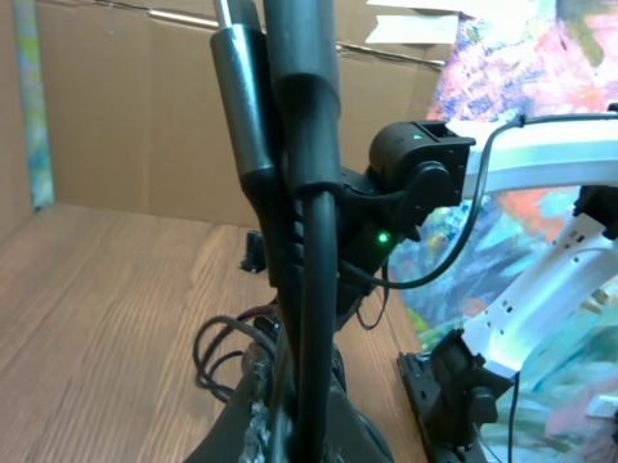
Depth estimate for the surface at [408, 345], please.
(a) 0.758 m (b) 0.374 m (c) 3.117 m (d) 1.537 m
(a) 0.758 m
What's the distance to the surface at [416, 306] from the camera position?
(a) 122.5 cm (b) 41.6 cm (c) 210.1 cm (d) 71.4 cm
(a) 122.5 cm
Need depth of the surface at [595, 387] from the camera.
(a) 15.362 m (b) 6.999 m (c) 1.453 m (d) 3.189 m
(c) 1.453 m
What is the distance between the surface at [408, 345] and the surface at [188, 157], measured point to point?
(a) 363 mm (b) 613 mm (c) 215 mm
(b) 613 mm
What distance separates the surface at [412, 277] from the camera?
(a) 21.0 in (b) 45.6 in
(b) 45.6 in
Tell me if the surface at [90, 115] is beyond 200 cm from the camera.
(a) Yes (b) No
(b) No
